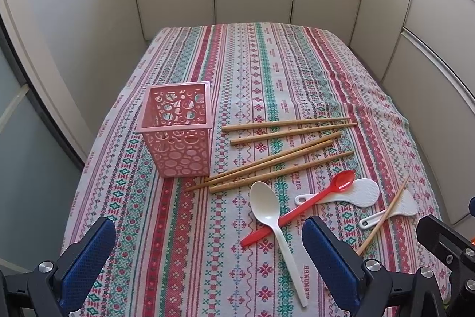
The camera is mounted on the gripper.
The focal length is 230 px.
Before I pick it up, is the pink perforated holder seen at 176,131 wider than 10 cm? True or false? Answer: false
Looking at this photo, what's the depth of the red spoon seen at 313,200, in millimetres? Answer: Looks like 266 mm.
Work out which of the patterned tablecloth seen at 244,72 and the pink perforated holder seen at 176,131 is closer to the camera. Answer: It looks like the pink perforated holder is nearer.
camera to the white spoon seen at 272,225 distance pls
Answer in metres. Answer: Depth: 0.25 m.
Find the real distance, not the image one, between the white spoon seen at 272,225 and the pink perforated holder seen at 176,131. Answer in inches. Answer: Around 6 in.
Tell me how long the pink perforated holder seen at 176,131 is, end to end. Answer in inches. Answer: About 5 in.
